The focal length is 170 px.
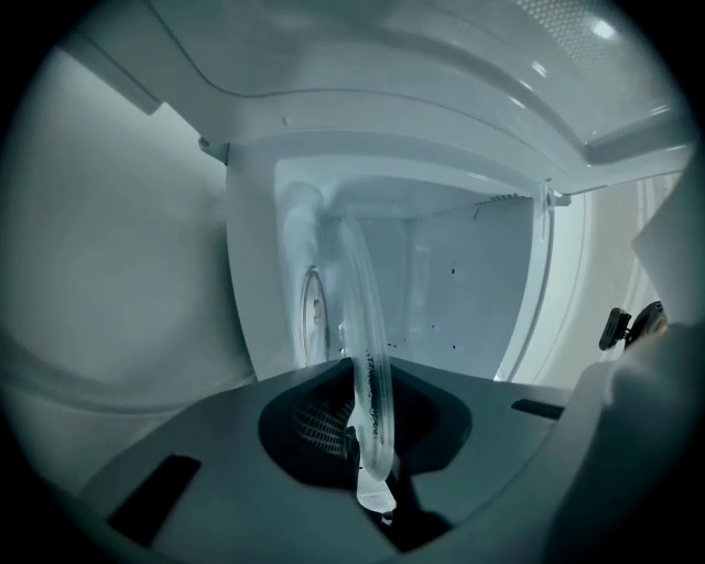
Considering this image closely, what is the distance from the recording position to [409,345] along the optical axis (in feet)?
1.058

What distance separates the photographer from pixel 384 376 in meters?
0.081

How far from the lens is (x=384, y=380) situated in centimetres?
8.1

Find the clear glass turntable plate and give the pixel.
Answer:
[362, 321]

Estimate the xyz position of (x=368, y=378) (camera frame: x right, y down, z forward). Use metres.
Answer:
(0.008, 0.059, 0.089)

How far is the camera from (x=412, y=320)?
320 millimetres

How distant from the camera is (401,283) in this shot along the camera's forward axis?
0.322 metres

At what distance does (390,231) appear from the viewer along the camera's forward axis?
0.934 ft

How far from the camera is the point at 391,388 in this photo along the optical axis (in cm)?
7.8

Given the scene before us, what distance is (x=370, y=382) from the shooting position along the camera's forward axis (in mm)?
88
